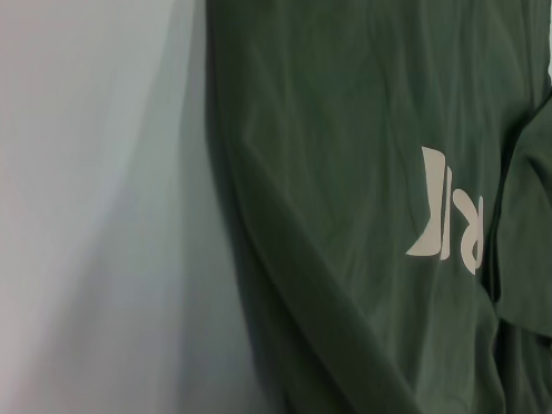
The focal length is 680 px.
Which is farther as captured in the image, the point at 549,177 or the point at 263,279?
the point at 549,177

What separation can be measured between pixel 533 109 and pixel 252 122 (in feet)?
1.246

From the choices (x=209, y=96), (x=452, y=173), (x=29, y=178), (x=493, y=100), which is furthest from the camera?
(x=493, y=100)

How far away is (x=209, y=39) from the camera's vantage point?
0.627ft

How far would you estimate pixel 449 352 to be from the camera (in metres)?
0.366

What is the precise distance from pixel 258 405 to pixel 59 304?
0.292ft

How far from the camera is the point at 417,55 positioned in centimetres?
30.5

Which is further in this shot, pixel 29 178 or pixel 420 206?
pixel 420 206

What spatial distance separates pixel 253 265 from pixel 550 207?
0.367 metres

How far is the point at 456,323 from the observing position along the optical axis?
37.3cm

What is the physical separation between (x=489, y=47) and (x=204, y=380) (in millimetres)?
317

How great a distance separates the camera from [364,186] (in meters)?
0.264

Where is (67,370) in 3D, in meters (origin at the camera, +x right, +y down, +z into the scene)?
(-0.046, 0.036, 0.152)

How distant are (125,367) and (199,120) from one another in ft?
0.224

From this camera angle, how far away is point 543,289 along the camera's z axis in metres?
0.508

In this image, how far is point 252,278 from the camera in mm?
210

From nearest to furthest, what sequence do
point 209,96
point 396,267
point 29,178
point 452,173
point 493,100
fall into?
point 29,178, point 209,96, point 396,267, point 452,173, point 493,100

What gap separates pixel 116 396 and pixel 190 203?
0.175 feet

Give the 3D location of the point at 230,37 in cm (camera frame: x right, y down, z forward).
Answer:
(-1.2, -4.7, 18.8)

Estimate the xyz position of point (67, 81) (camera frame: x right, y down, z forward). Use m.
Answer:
(-0.045, -0.027, 0.150)

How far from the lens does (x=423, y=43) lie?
0.313 m

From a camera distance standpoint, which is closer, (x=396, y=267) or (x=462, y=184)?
(x=396, y=267)

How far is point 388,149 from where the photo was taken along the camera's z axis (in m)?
0.281
